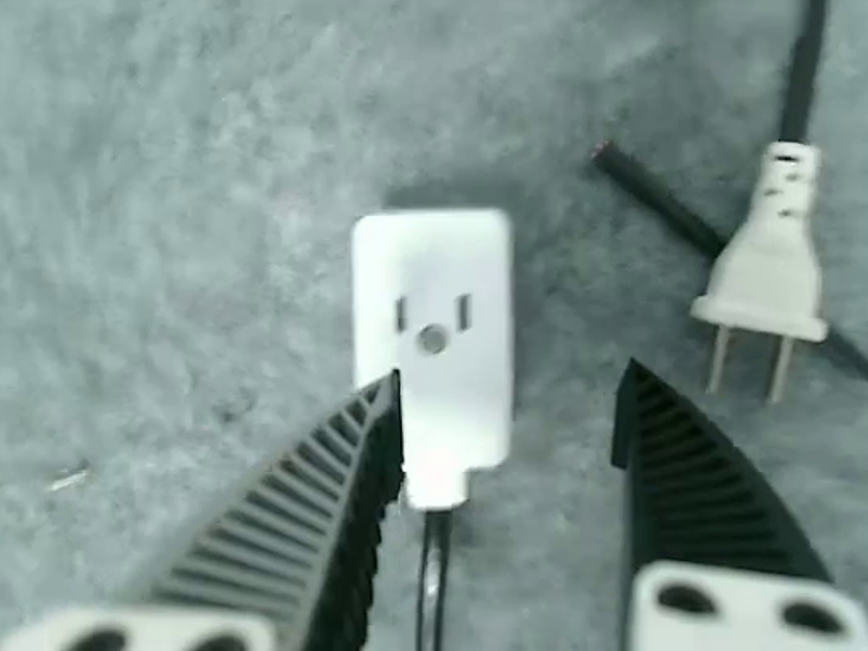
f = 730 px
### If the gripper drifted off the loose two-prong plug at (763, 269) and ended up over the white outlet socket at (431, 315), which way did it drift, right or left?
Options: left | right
left

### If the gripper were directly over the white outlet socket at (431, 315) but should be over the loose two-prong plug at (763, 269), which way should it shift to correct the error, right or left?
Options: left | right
right

